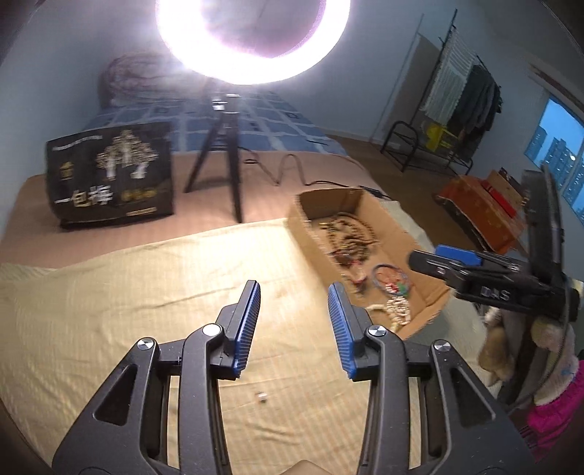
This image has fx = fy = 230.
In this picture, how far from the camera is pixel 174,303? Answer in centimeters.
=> 23.2 cm.
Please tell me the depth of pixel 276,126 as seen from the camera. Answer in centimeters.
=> 77.4 cm.
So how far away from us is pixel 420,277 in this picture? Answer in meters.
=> 0.331 m.
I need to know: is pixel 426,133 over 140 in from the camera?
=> No.
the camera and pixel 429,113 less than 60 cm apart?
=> No.
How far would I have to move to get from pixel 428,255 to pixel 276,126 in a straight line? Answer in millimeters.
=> 753 mm.
